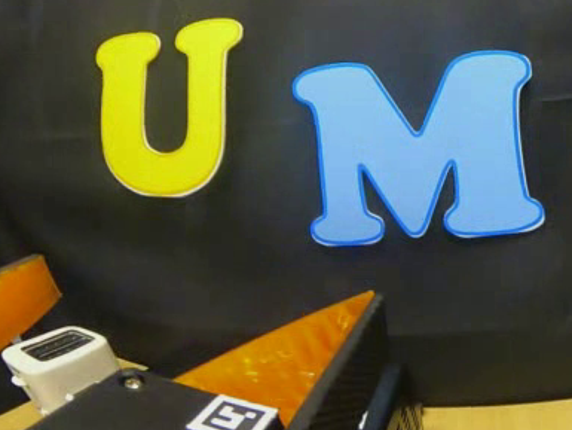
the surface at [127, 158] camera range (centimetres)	80.1
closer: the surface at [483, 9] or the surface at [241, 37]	surface at [483, 9]
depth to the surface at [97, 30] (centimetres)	79.4
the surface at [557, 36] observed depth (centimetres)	53.9
